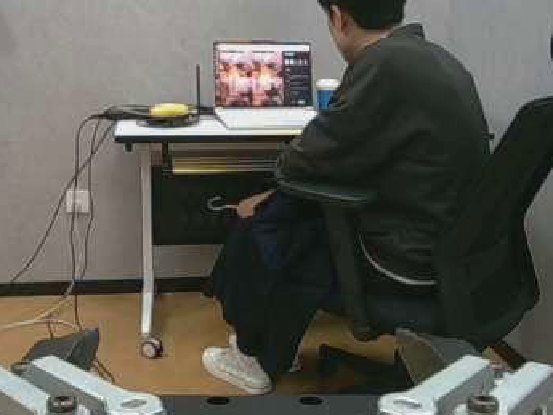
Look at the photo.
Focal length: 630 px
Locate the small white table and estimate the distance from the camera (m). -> (x=196, y=133), 1.8 m
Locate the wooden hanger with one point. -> I don't see the wooden hanger anywhere in the frame.
